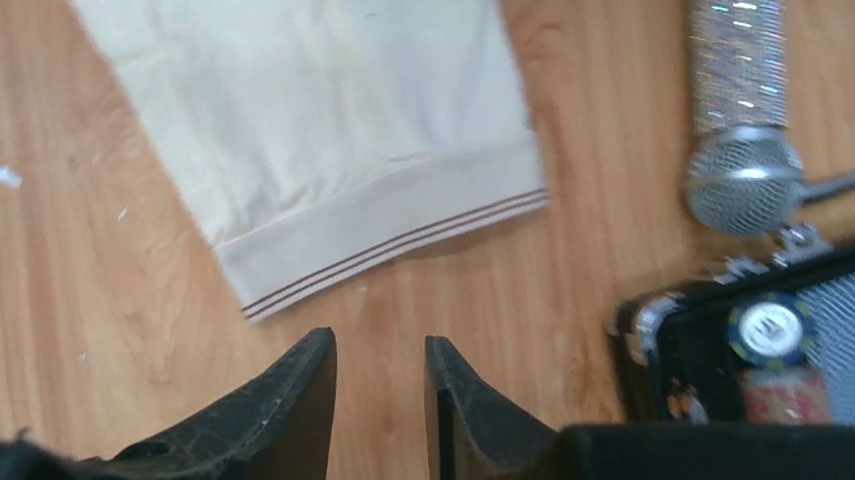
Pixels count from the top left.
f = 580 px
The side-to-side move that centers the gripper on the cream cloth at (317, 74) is 3.0cm left.
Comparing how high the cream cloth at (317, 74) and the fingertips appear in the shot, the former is higher.
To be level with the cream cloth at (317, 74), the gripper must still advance 14.0cm.
